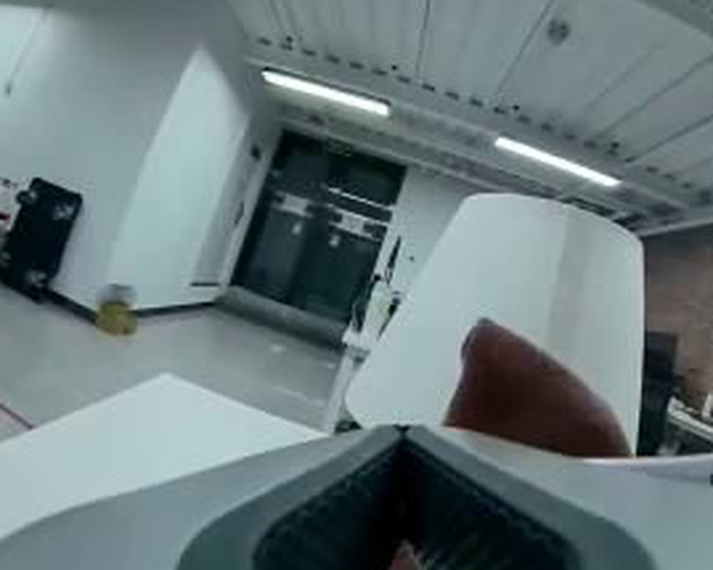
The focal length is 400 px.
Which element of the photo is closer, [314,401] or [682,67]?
[682,67]

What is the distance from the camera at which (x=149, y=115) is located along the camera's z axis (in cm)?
274.8

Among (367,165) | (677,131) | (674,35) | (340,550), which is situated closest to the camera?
(340,550)

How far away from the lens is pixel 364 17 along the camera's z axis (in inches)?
101.44

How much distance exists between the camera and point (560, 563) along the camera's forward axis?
0.071 m

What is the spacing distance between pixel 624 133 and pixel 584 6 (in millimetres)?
1473

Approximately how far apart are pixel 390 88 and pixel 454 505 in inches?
146.31

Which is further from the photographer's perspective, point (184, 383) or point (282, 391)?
point (282, 391)

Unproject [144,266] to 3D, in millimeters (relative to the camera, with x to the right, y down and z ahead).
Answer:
(-1804, -129, 3234)

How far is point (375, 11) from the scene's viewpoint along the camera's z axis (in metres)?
2.473

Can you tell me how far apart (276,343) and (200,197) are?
172.0cm

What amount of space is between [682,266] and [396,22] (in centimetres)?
368.0

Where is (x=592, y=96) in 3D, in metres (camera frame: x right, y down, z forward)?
(1.772, -1.399, 2.493)

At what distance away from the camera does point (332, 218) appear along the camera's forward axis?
455.8cm

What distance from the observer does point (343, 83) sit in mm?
3340

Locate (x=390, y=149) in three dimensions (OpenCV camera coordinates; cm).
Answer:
(38.0, -153.6, 434.4)

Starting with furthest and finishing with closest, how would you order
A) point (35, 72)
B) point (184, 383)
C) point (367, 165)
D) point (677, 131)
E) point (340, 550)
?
point (367, 165) → point (35, 72) → point (677, 131) → point (184, 383) → point (340, 550)

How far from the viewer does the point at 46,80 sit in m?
2.750

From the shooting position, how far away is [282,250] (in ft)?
15.104

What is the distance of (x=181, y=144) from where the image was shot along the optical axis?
122.30 inches

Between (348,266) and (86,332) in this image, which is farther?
(348,266)

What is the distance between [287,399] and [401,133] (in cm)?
290.8

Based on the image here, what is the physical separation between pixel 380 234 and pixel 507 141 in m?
1.850
